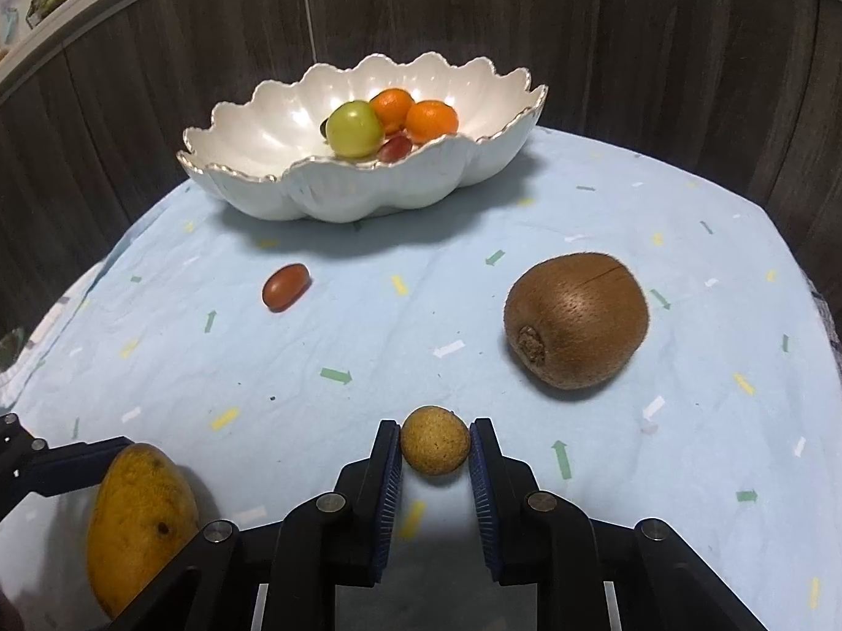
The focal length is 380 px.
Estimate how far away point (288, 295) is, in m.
0.19
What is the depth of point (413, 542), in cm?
11.7
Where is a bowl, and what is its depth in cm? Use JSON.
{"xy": [361, 192], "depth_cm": 17.9}
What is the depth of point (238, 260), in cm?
21.7
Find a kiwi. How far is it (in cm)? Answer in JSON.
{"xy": [575, 316], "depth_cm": 12.5}
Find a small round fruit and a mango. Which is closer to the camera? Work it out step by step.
Small round fruit: at (434, 439), depth ≈ 11.0 cm
Mango: at (140, 522), depth ≈ 8.4 cm
Compare the depths: 8.4 < 11.0
Closer to the camera: mango
